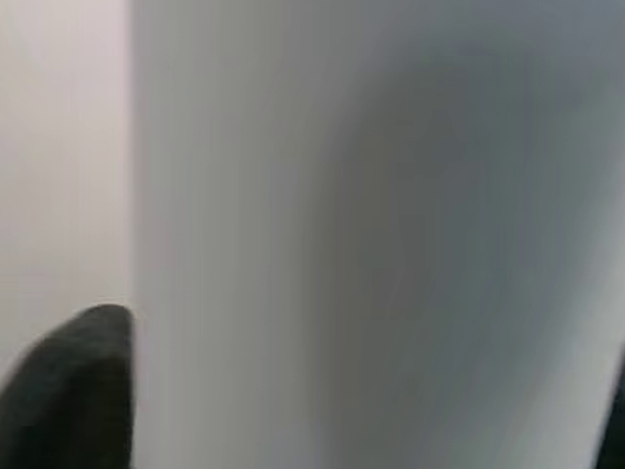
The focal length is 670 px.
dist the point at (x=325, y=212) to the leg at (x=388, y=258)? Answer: Approx. 0.8 cm
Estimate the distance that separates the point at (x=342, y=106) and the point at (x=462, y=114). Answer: Approx. 2.2 cm
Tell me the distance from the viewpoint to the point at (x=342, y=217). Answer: Approx. 7.0 cm
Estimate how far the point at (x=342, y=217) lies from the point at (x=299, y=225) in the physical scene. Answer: Approx. 0.6 cm
